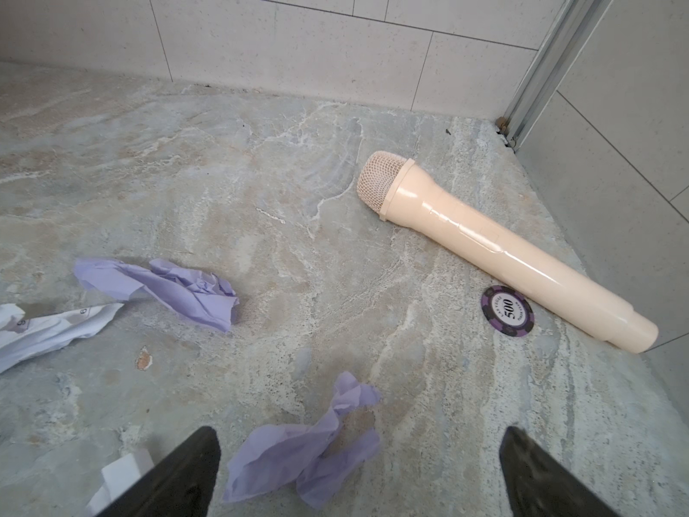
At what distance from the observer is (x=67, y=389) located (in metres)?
0.15

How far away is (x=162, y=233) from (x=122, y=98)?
0.19 metres

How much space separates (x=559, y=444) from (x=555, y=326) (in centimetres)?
8.1

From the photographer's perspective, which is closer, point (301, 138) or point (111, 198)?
point (111, 198)

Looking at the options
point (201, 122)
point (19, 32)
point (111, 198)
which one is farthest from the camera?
point (19, 32)

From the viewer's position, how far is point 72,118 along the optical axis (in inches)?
11.00

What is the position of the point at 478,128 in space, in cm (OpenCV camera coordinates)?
(17.4, -15.6, 38.4)

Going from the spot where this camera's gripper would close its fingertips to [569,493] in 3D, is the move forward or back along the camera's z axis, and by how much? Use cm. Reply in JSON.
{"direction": "back", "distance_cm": 2.9}

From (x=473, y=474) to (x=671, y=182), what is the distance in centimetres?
30.3

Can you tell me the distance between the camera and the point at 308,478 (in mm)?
129

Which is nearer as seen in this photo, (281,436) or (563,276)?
(281,436)

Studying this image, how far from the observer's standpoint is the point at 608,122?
31.7cm

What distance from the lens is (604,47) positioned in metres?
0.33

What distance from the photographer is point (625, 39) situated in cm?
30.7

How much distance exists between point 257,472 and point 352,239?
15.7 cm

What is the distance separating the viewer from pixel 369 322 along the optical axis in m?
0.19

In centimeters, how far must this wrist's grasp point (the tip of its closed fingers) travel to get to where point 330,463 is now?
5.7

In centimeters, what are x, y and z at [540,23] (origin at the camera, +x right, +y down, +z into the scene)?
(23.2, -25.9, 35.9)

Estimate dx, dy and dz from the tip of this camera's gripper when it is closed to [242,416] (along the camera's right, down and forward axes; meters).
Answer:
(-0.055, 0.021, 0.060)

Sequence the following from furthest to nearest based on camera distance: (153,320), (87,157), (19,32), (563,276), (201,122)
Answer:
(19,32), (201,122), (87,157), (563,276), (153,320)

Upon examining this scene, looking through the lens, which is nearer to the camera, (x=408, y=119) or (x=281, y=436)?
(x=281, y=436)

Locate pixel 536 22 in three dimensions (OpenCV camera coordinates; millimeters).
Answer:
(227, -260, 358)

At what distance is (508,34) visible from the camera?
0.36 m

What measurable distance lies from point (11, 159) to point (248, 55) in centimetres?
24.5

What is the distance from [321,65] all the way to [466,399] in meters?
0.38

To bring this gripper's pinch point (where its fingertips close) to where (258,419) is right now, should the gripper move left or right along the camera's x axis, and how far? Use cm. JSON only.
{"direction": "left", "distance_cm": 4.7}

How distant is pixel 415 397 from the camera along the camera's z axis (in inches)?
6.58
